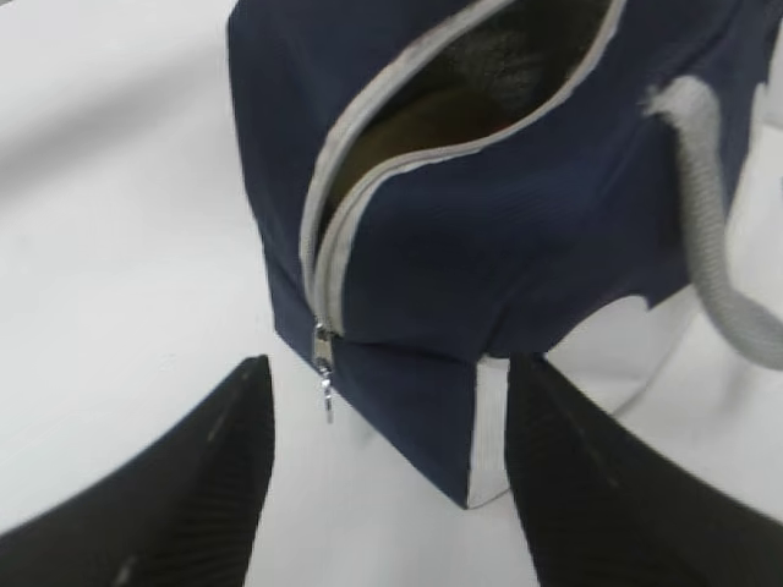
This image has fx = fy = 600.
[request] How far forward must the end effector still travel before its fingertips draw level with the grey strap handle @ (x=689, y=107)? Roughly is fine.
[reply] Approx. 7 centimetres.
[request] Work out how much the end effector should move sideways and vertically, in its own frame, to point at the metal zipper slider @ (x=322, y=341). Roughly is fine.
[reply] Left by 2 centimetres / down by 5 centimetres.
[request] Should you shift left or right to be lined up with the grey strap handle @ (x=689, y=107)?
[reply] Right.
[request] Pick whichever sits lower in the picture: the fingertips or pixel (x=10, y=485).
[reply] Pixel (x=10, y=485).
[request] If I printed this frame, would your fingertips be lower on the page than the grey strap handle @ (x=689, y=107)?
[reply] Yes.
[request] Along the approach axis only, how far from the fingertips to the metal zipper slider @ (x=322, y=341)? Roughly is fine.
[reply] Approx. 10 centimetres.
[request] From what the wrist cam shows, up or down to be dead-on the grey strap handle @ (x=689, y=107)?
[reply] Up.
